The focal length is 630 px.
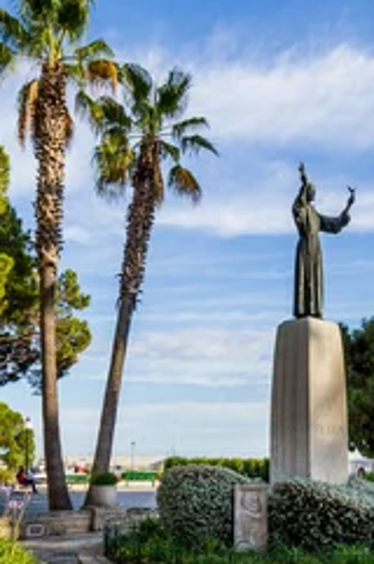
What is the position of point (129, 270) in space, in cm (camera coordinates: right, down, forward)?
(-164, -17, 2058)

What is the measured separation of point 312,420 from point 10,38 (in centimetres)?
1402

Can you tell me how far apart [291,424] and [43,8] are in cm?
1397

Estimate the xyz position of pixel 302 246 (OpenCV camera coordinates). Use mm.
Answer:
(2263, -608, 12362)

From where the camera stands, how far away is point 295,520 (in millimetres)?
8713

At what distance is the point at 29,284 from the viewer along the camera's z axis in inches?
849

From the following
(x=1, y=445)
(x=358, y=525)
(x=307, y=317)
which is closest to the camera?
(x=358, y=525)

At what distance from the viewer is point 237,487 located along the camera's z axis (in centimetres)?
903

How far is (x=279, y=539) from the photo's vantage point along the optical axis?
8.76 metres

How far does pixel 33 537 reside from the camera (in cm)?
1539

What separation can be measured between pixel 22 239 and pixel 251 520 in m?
15.0

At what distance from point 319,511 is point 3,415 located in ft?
71.0

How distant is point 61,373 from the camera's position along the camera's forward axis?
23.6m

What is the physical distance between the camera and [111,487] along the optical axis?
59.4 feet

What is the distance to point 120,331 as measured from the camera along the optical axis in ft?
65.8

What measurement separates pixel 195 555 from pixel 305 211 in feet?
22.8

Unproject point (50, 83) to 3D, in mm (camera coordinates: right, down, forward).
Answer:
(-3476, -5053, 19626)

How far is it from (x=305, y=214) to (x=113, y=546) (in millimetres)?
7005

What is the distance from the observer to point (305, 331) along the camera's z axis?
37.6 feet

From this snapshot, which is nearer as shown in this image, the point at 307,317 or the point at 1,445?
the point at 307,317

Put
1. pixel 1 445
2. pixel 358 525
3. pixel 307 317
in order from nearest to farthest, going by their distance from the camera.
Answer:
pixel 358 525 < pixel 307 317 < pixel 1 445

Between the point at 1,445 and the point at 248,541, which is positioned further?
the point at 1,445

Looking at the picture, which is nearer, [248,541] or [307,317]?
[248,541]
